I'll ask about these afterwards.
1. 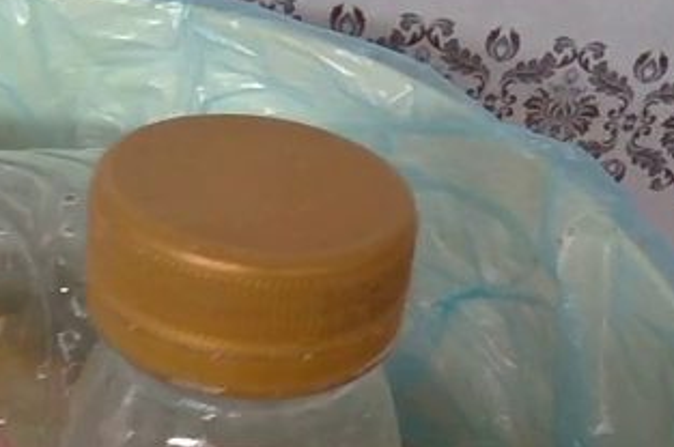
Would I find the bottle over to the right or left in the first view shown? left
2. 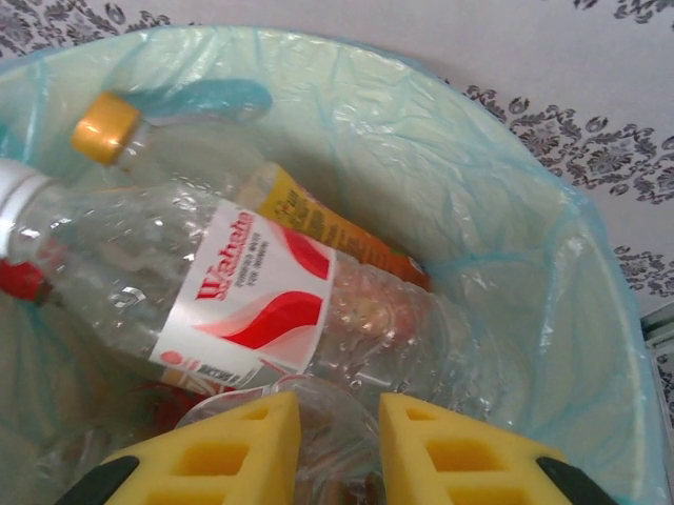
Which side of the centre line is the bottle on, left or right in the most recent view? left
